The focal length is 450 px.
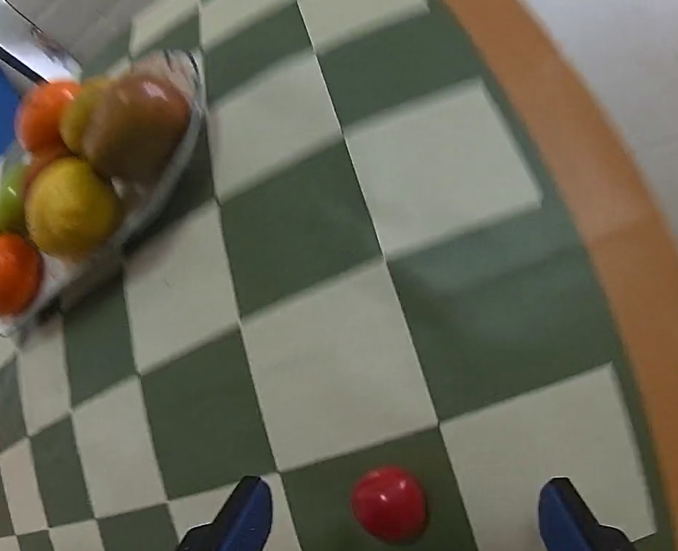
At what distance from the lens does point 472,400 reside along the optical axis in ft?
0.55

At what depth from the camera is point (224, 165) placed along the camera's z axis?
0.25 metres

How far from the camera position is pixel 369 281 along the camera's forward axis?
19.7cm

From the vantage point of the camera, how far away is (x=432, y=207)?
0.642ft

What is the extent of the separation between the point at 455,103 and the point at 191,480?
0.23 metres

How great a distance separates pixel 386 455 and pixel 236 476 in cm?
7.8

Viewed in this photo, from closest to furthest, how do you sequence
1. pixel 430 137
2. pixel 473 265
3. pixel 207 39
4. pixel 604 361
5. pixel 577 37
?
1. pixel 604 361
2. pixel 473 265
3. pixel 430 137
4. pixel 207 39
5. pixel 577 37

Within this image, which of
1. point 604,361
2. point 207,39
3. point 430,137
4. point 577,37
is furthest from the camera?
point 577,37

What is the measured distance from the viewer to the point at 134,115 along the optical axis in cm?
21.3

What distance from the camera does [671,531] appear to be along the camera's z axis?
119 mm

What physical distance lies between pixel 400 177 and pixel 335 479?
0.14 meters

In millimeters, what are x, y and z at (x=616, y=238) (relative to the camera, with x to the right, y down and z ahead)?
(114, -20, 161)

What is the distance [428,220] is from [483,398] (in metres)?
0.08

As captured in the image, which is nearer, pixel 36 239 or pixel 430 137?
pixel 430 137

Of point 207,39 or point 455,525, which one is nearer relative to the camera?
point 455,525

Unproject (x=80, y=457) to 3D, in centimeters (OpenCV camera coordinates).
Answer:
(-18.1, 11.1, 24.9)

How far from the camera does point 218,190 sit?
0.25 meters

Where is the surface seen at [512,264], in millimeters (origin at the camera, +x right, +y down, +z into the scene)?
(71, -6, 176)

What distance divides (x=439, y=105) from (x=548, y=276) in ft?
0.34

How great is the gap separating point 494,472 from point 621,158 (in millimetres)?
150

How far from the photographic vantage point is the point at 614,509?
13.2 cm

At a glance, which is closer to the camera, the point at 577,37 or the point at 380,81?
the point at 380,81

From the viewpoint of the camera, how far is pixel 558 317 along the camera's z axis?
0.16 meters
